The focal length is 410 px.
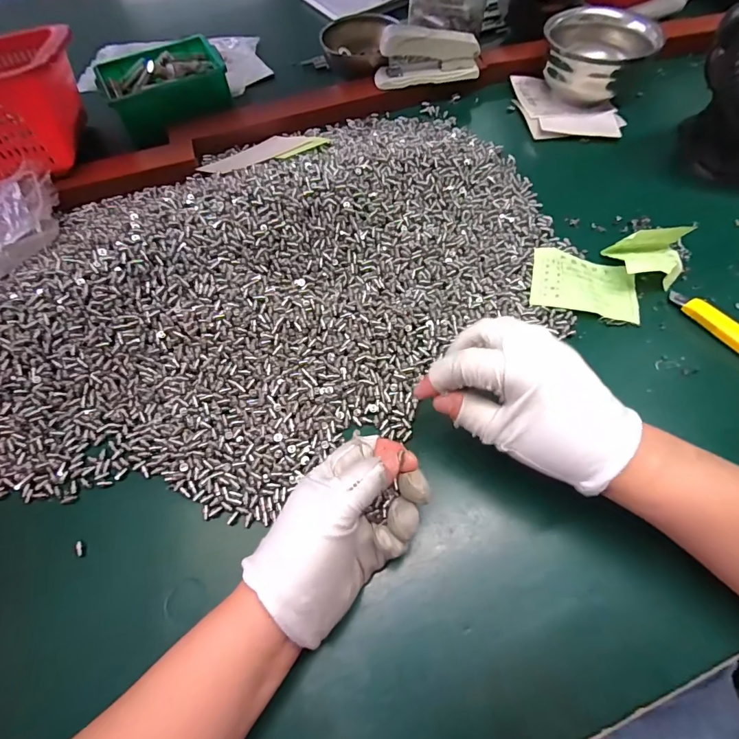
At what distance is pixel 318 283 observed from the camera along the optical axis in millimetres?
374

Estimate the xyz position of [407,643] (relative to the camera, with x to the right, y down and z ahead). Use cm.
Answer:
(2.3, 16.6, 24.8)

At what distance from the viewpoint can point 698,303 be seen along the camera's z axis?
1.130 ft

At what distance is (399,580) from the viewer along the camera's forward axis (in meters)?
0.27

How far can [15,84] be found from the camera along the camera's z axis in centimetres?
38.4

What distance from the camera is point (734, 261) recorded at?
1.247 feet

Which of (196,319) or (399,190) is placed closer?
(196,319)

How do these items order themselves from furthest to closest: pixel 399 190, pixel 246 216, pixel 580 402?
1. pixel 399 190
2. pixel 246 216
3. pixel 580 402

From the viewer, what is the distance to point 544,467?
23.5 centimetres

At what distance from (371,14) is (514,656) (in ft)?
2.33

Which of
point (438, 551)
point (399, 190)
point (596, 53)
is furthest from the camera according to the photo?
point (596, 53)

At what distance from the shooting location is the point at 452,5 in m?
0.53

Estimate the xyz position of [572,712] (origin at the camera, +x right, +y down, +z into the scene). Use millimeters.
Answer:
(112, 189, 226)

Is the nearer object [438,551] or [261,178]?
[438,551]

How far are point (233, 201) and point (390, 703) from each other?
394 mm

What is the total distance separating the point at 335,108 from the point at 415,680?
611 mm

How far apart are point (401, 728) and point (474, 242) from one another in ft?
1.23

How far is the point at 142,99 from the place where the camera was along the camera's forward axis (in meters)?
0.47

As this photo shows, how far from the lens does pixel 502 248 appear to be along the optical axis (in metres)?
0.39

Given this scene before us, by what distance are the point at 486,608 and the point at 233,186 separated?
1.313ft

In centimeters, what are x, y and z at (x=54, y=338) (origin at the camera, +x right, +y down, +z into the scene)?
(-25.7, -2.5, 33.4)

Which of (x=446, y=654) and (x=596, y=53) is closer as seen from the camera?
(x=446, y=654)

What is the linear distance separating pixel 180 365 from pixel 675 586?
37.4cm
